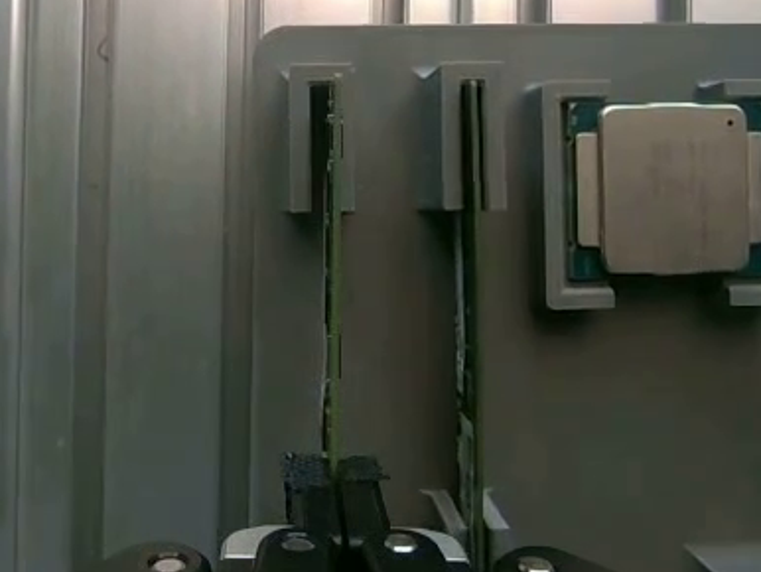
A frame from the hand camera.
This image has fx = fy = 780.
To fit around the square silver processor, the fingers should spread 3.7 centimetres.
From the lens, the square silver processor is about 19.3 centimetres away.
